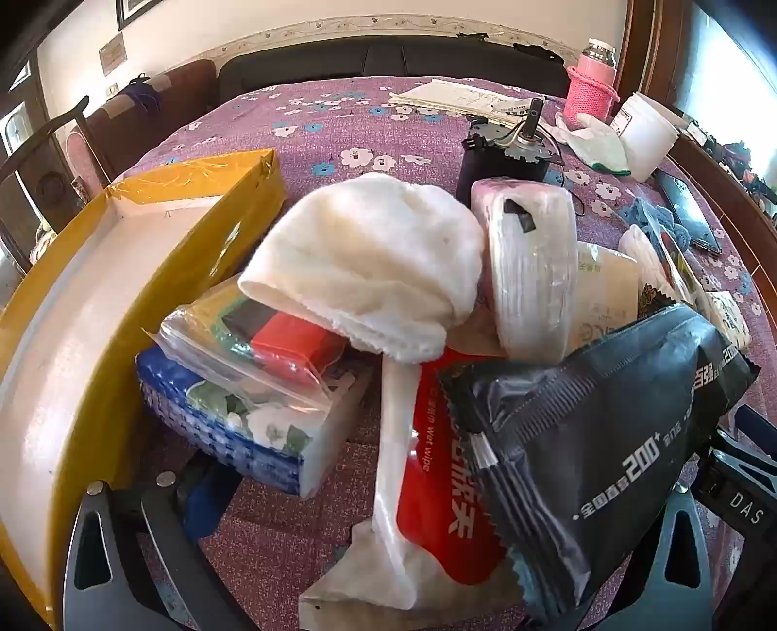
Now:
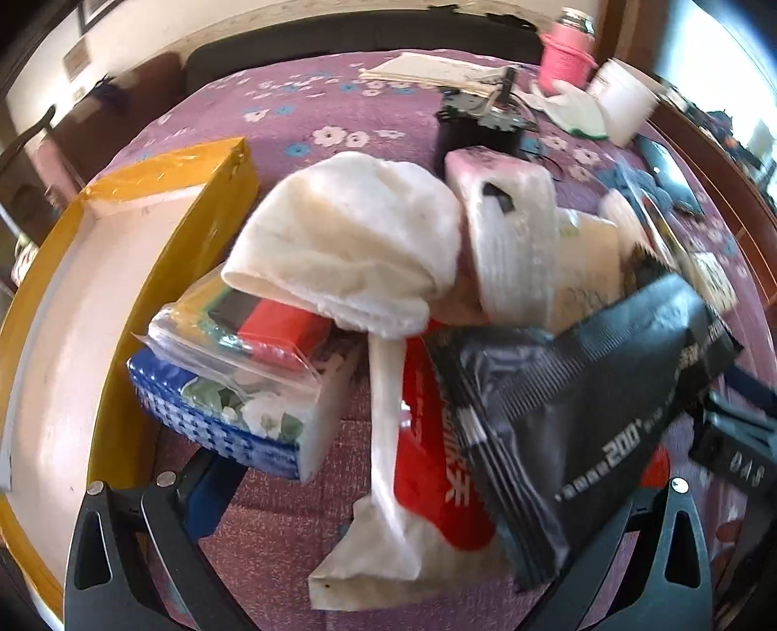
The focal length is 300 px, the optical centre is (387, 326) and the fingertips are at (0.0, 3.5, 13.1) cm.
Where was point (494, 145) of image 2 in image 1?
[519, 176]
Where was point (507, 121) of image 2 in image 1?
[532, 153]
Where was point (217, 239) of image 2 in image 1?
[235, 247]
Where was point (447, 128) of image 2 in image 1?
[472, 157]
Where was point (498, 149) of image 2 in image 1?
[523, 178]
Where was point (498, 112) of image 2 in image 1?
[524, 143]
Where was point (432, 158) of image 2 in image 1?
[457, 187]
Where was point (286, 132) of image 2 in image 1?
[314, 150]
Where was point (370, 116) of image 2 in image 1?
[397, 141]
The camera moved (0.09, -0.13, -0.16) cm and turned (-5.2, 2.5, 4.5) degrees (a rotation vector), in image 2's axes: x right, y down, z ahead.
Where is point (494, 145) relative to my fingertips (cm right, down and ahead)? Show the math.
Same point in image 1: (519, 176)
Lens distortion: too large to triangulate
Depth ~ 14.8 cm
Right of the camera ~ 6.5 cm
Down from the camera ~ -10.9 cm
From the fingertips = (right, down, depth) - fingertips = (6.5, -10.9, 14.8) - (0.0, 3.5, 13.1) = (6.5, -14.4, 1.7) cm
Would closing now pinch that exact spot? no
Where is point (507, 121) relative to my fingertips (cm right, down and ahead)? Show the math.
Same point in image 1: (532, 153)
Lens distortion: too large to triangulate
Depth ~ 13.9 cm
Right of the camera ~ 7.2 cm
Down from the camera ~ -12.4 cm
From the fingertips = (right, down, depth) - fingertips = (7.2, -12.4, 13.9) - (0.0, 3.5, 13.1) = (7.2, -15.9, 0.8) cm
Would closing now pinch that exact spot? no
